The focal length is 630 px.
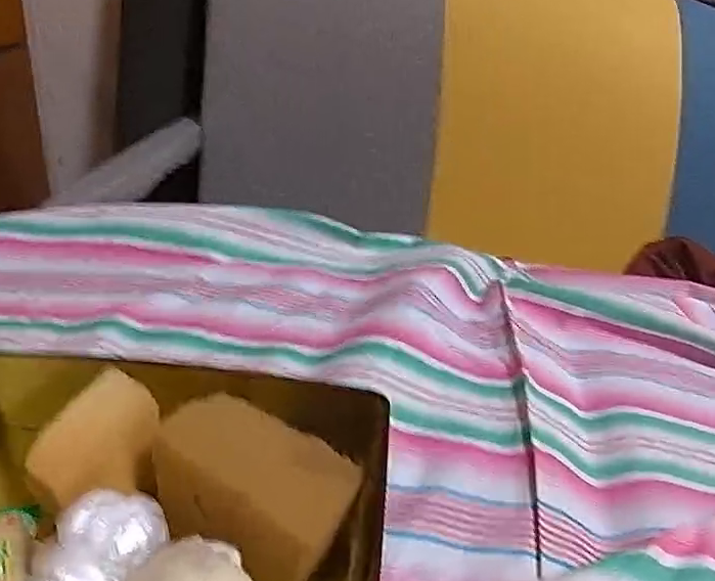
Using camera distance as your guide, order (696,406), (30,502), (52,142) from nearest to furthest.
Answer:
(30,502)
(696,406)
(52,142)

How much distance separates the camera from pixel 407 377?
1.194 feet

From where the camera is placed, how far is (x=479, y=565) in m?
0.255

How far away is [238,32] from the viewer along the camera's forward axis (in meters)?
0.967

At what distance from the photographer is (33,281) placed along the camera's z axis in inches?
18.23

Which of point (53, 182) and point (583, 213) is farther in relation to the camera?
point (53, 182)

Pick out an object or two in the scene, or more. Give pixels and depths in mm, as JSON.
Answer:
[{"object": "chair", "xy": [526, 100], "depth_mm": 916}]

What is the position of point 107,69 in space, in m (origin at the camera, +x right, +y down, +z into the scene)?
(-0.503, -0.521, 1.263)

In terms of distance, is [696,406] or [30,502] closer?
[30,502]

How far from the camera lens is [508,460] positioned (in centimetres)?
31.5

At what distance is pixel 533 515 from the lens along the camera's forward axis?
0.926 feet

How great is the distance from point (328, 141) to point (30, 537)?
2.740 ft

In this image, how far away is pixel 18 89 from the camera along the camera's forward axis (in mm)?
1205

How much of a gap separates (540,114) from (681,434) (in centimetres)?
65.6

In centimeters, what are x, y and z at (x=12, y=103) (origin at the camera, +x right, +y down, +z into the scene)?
(-69.5, -45.5, 118.6)

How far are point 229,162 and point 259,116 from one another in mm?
93

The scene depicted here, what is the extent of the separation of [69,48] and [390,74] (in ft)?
2.495

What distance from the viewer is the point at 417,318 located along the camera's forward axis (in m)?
0.411
